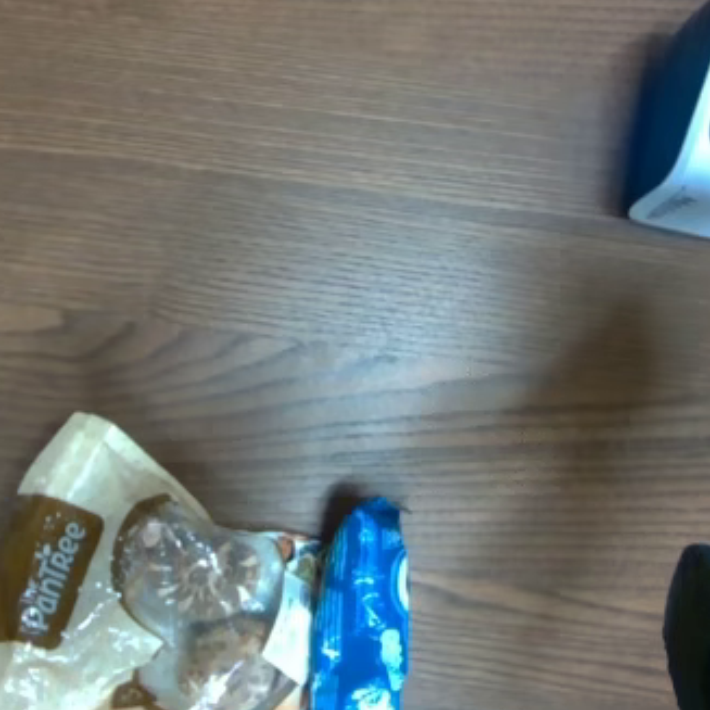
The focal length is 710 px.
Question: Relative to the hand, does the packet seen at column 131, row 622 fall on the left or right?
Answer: left

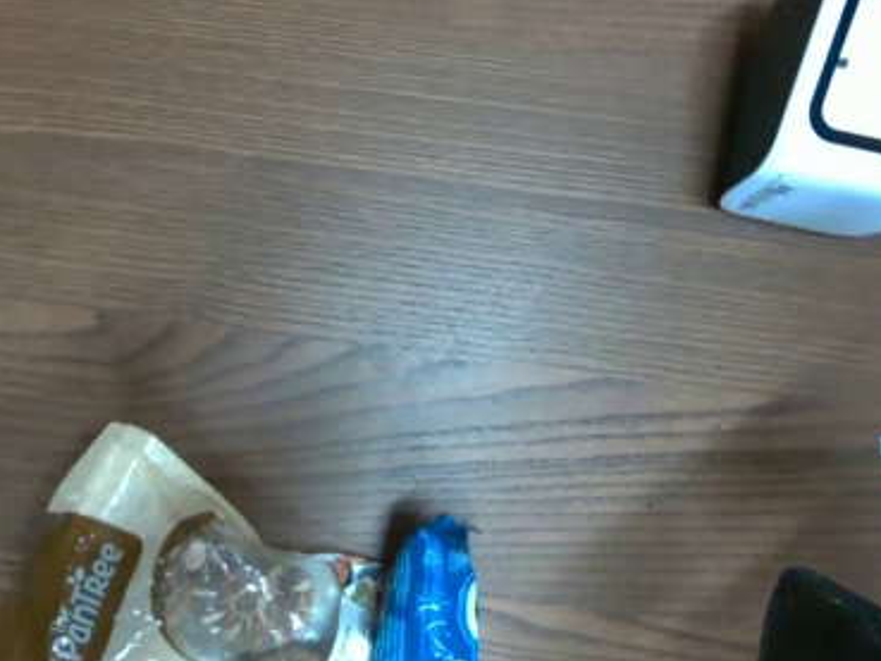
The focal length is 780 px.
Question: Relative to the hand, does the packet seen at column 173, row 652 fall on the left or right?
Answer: left

